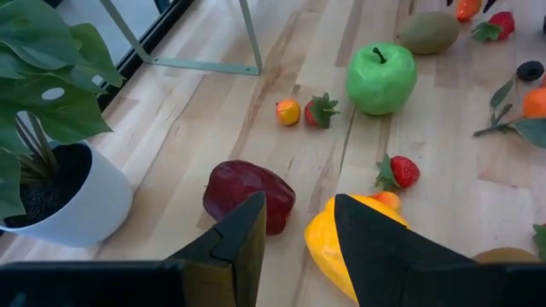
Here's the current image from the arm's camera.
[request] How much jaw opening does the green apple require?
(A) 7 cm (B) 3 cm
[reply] (A) 7 cm
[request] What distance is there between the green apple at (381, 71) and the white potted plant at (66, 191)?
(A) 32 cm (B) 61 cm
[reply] (A) 32 cm
